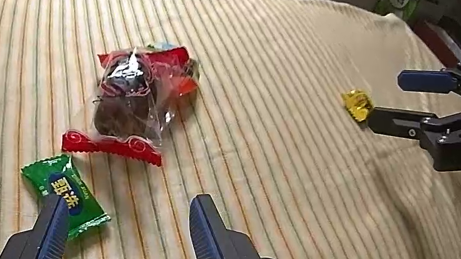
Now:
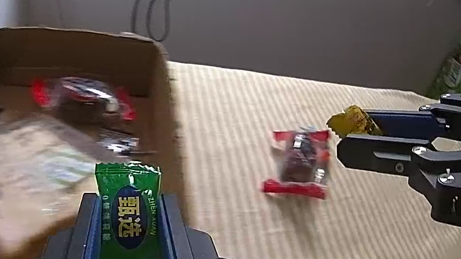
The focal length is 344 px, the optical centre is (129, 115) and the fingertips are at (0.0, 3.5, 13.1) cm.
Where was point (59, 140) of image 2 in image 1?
out of view
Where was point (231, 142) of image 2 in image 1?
[33, 75]
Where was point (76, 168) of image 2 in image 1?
out of view
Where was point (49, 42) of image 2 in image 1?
out of view
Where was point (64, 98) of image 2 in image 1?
out of view
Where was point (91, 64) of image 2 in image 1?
out of view
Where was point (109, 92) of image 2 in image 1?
out of view
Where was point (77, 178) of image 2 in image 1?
out of view
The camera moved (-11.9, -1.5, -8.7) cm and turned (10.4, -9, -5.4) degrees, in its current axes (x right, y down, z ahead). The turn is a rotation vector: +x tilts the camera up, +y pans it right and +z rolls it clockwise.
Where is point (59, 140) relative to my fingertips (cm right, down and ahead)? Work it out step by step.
Match in image 1: out of view, so can't triangulate
Depth by eye: about 20.9 cm
Right of the camera = (x - centre x) * depth / focal length = (59 - 129) * 20.9 / 344 = -4.3 cm
Down from the camera = (y - centre y) * depth / focal length = (140 - 115) * 20.9 / 344 = 1.5 cm
Offset = (right, down, depth) - fingertips = (-4.3, 1.5, 20.9) - (0.0, 3.5, 13.1) = (-4.3, -2.0, 7.8) cm
Between the fingers? no
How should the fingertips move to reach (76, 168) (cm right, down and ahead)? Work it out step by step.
Match in image 1: out of view, so can't triangulate
Depth by eye: about 19.0 cm
Right of the camera = (x - centre x) * depth / focal length = (76 - 129) * 19.0 / 344 = -2.9 cm
Down from the camera = (y - centre y) * depth / focal length = (168 - 115) * 19.0 / 344 = 2.9 cm
Offset = (right, down, depth) - fingertips = (-2.9, 2.9, 19.0) - (0.0, 3.5, 13.1) = (-2.9, -0.6, 5.9) cm
Between the fingers? no
